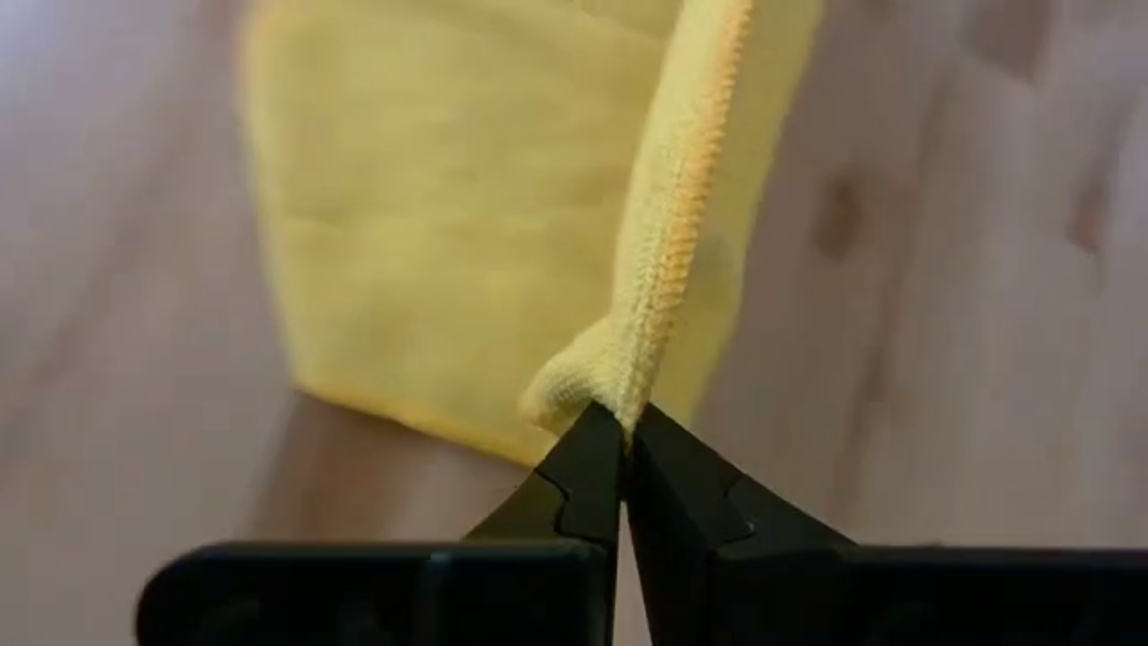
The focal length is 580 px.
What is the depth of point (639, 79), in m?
0.222
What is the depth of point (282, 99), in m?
0.197
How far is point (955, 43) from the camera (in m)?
0.251
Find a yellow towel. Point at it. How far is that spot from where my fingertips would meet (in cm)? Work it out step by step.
Where the fingertips would meet: at (632, 430), depth ≈ 11.0 cm
Yellow towel: at (512, 146), depth ≈ 20.9 cm
Forward = object depth - fingertip depth = 20.9 - 11.0 = 9.9 cm
Right of the fingertips ≈ -3.4 cm
Down from the fingertips ≈ -8.5 cm
Total distance = √(forward² + right² + down²) = √(9.9² + (-3.4)² + (-8.5)²) = 13.5 cm
